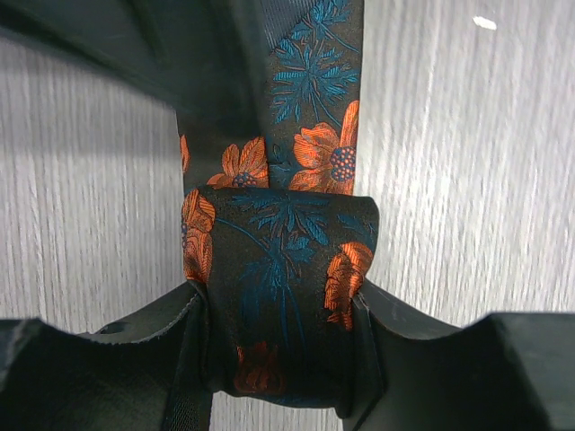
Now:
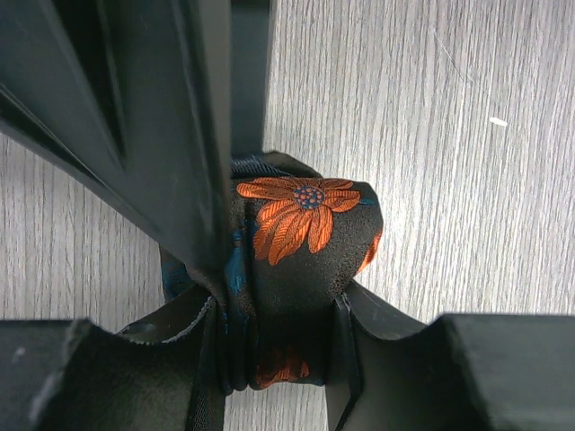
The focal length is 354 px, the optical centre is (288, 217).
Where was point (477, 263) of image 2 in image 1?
[455, 188]
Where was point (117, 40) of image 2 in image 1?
out of view
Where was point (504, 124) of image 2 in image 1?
[488, 24]
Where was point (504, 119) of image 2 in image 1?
[488, 18]
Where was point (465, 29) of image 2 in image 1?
out of view
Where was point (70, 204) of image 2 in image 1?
[28, 134]
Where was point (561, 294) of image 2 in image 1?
[557, 222]
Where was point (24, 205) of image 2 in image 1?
out of view
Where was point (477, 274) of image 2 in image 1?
[455, 200]
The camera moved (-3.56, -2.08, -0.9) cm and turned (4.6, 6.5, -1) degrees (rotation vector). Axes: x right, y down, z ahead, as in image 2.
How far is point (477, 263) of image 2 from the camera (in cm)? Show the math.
Match in image 1: (455, 188)
Lens distortion: small
With the camera's turn undone = (455, 188) rotated by (-4.6, -6.5, 1) degrees = (408, 220)
Disparity in x = 408 − 477 = -69 px
Pixels from centre = 408 − 288 = 120 px
Depth = (focal length × move right − pixels from centre × move ahead) ÷ disparity = (354 × (-3.56) − 120 × (-0.9)) ÷ (-69) = (-1260.24 − (-108)) ÷ (-69) = -1152.24 ÷ (-69) = 16.7 cm
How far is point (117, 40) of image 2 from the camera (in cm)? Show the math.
Match in image 1: out of view, so can't triangulate
Estimated depth ≈ 6.2 cm
